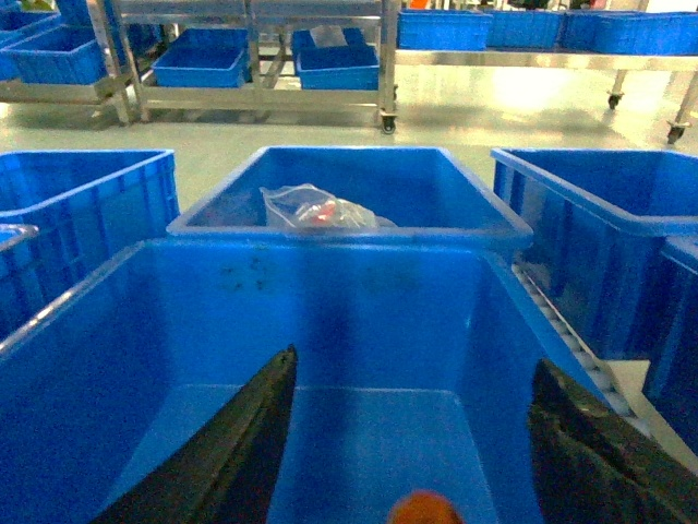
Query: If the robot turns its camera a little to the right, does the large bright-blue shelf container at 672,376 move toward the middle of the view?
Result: Yes
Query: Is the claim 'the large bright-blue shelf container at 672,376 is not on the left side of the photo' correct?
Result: Yes
